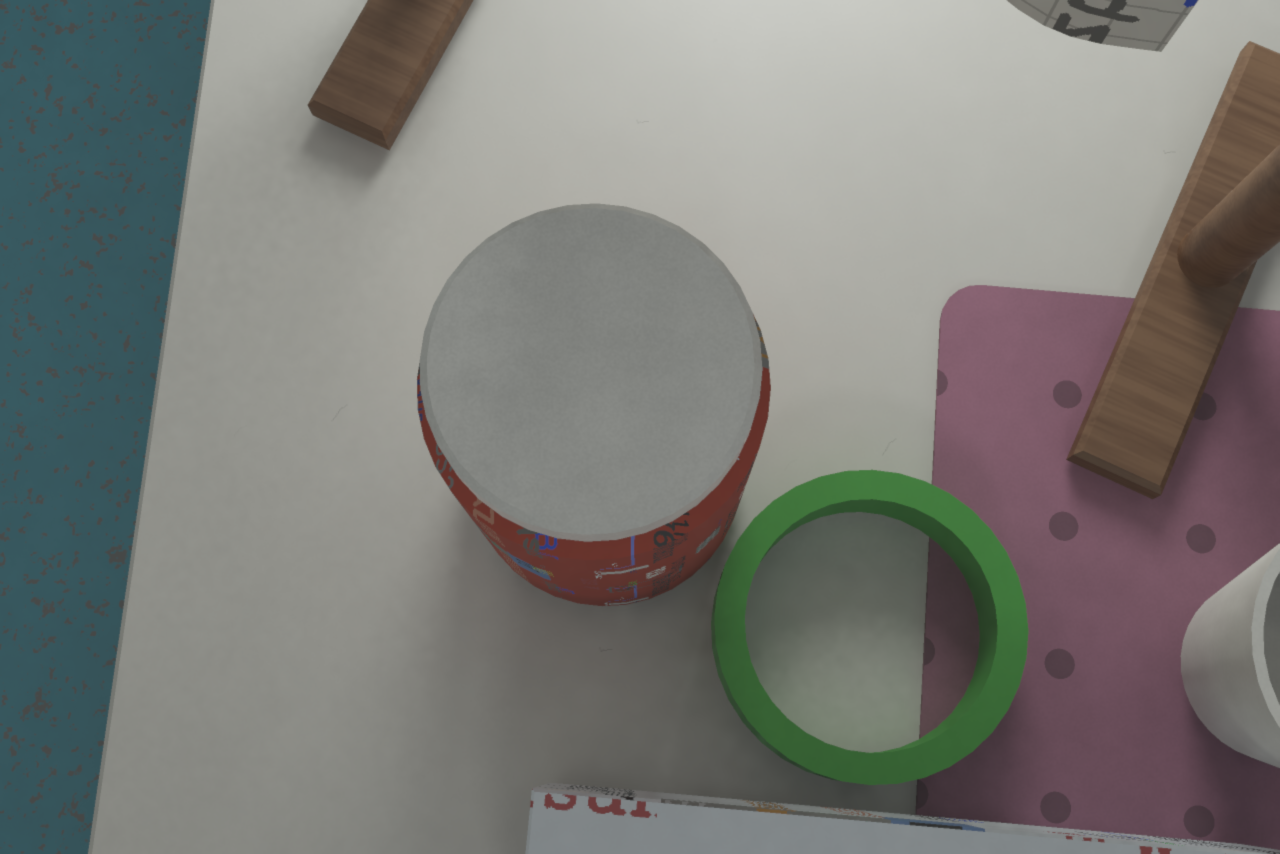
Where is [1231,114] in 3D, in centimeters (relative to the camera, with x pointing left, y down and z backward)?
(-19.8, -10.5, -48.1)

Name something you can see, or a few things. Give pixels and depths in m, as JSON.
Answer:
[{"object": "jar", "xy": [595, 399], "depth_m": 0.334}]

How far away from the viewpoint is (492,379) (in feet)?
1.100

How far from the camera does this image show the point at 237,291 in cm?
48.4

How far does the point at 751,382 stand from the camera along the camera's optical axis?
335 millimetres

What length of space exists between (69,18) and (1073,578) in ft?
3.407

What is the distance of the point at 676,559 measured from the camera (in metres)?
0.385

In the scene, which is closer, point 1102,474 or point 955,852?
point 955,852

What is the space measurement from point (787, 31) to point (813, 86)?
23 millimetres

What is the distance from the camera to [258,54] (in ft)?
1.651

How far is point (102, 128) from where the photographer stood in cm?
117.6

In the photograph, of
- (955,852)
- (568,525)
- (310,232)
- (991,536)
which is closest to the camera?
(568,525)

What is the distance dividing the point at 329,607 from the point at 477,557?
1.96 inches

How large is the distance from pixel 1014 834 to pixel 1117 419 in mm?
150

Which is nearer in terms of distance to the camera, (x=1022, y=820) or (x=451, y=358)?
(x=451, y=358)

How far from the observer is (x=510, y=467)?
331 mm

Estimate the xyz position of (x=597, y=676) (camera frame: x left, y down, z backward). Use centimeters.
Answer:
(1.3, 7.9, -45.5)

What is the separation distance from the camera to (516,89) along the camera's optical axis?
1.639ft
